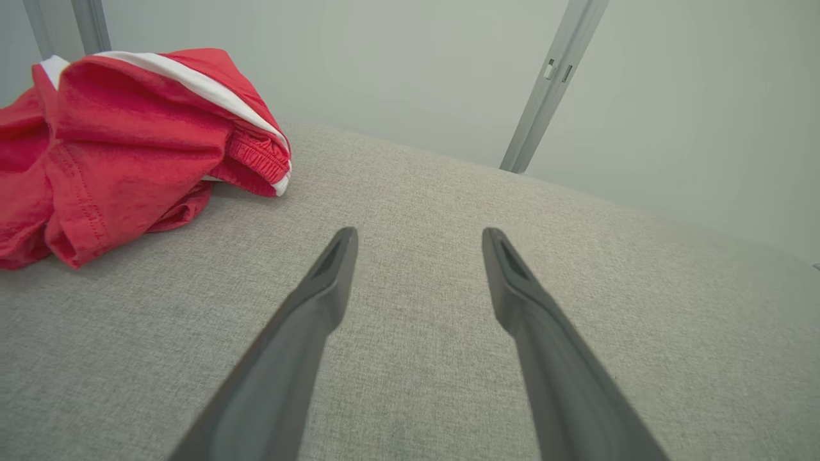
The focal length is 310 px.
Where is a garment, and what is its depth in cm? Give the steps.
Location: (121, 147)
Edges: (140, 53), (146, 232)
Apparent size = sqrt((146 - 140)**2 + (232 - 53)**2) = 179 px
Real size ~ 11.2 cm
Depth = focal length * real size / apparent size = 310 * 11.2 / 179 = 19.4 cm
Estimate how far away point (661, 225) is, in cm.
42.9
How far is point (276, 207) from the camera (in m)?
0.27
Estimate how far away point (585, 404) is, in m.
0.06
